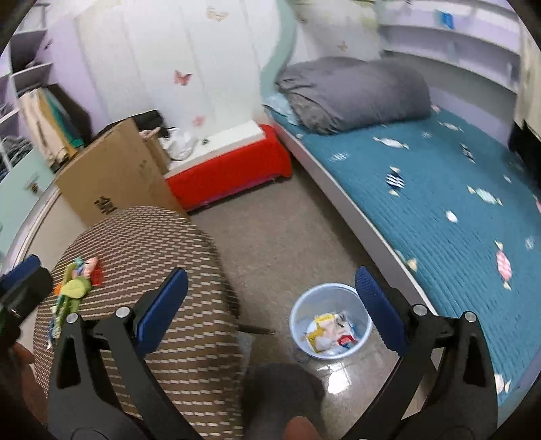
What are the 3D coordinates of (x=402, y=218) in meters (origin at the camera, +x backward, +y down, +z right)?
(-0.524, 0.029, 0.384)

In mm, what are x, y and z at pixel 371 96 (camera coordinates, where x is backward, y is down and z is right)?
(-844, -562, 502)

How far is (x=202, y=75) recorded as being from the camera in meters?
1.150

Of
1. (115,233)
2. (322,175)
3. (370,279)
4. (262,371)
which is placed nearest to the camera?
(370,279)

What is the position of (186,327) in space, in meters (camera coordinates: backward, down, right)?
(-0.179, 0.124, -0.088)

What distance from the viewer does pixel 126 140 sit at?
2.551ft

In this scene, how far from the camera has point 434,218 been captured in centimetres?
48.5

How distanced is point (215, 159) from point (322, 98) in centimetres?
71.5

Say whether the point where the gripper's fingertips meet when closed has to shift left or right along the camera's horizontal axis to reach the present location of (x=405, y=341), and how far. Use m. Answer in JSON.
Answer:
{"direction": "right", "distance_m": 0.049}

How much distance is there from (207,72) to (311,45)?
2.557ft

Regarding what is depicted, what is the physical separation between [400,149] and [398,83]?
442 millimetres

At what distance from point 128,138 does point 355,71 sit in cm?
123.3

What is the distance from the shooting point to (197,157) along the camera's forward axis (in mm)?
1216

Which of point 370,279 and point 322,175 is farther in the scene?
point 322,175

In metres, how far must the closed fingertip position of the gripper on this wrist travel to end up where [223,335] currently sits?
0.106

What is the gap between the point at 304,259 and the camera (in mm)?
1007

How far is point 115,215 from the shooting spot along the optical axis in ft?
1.244

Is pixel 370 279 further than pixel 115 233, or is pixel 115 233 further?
pixel 115 233

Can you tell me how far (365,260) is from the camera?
90.6 cm

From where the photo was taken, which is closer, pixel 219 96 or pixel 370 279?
pixel 370 279

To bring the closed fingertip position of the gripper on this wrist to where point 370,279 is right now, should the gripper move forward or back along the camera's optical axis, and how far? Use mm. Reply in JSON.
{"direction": "back", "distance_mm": 37}

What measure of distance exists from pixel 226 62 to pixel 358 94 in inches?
35.32

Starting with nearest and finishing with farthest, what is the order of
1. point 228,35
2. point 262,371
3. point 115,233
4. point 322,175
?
1. point 262,371
2. point 115,233
3. point 322,175
4. point 228,35

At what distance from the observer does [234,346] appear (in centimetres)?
17.1

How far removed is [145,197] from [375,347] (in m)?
1.200

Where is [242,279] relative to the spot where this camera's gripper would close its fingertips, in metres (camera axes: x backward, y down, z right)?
(-0.870, 0.317, -0.143)

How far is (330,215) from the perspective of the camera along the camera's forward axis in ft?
3.813
